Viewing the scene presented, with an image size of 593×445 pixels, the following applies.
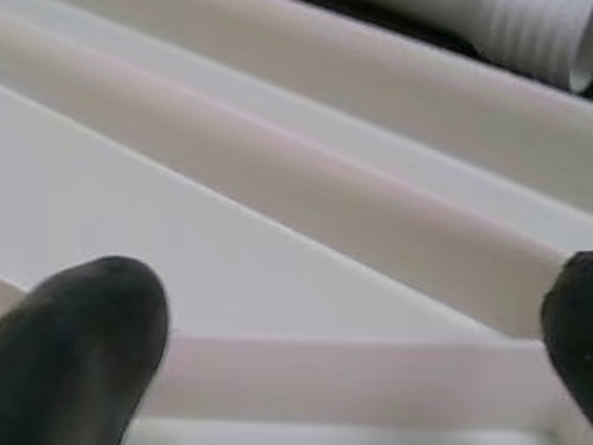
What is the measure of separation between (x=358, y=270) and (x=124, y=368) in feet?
0.313

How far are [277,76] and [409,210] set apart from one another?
75 millimetres

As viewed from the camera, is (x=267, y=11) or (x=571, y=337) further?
(x=267, y=11)

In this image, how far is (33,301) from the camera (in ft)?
0.257

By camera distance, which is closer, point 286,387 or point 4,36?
point 286,387

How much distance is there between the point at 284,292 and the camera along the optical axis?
165mm

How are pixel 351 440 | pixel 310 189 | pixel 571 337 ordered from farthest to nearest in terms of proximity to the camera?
pixel 310 189 → pixel 351 440 → pixel 571 337

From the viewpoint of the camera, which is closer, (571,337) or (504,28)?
(571,337)

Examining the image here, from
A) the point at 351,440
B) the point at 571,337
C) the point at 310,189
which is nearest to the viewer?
the point at 571,337

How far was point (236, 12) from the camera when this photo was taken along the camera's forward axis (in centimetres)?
21.8

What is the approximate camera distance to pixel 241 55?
223 millimetres

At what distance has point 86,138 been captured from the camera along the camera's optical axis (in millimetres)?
207

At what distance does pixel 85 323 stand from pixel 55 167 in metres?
0.129

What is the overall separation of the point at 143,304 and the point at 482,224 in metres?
0.094

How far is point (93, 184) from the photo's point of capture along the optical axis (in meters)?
0.192

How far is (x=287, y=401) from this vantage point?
5.41 inches

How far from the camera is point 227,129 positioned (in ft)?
0.620

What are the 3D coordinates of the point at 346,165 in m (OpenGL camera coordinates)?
(0.013, 0.014, -0.175)

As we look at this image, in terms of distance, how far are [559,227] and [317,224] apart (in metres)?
0.062

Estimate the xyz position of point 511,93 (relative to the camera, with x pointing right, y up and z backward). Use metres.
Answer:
(0.056, 0.034, -0.184)

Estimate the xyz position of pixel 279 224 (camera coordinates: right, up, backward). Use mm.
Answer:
(-4, 0, -183)

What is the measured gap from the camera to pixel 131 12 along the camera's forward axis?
0.240m

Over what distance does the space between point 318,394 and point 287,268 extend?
0.041m
